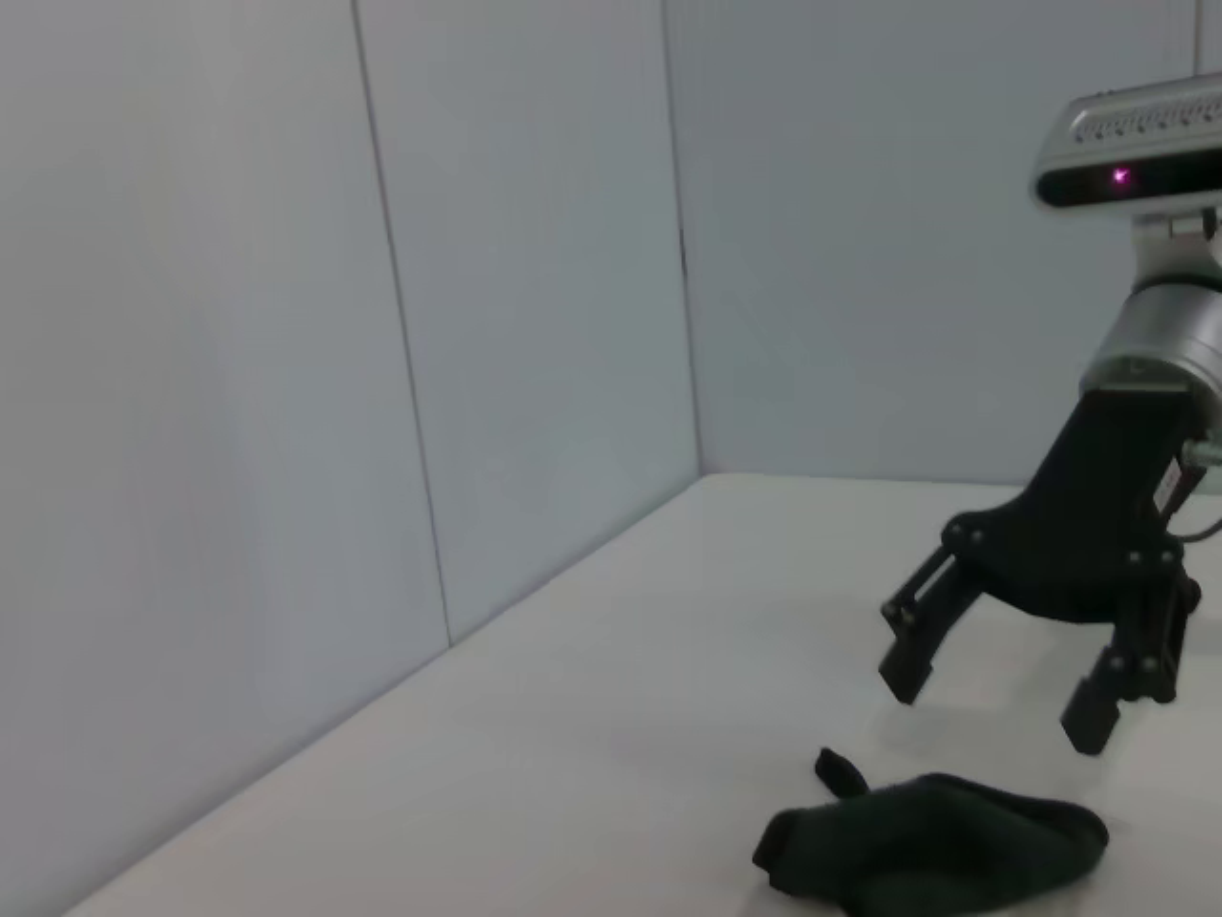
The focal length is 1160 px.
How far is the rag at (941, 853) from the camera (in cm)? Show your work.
Real size ≈ 12.2 cm
Endpoints: (772, 819), (1077, 882)
Size in the image = √((1077 − 772)² + (882 − 819)²) = 311 px
Depth = focal length × real size ÷ size in the image = 1160 × 12.2 ÷ 311 = 45.5 cm
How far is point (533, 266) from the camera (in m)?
0.785
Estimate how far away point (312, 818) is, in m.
0.557
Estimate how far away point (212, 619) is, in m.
0.569
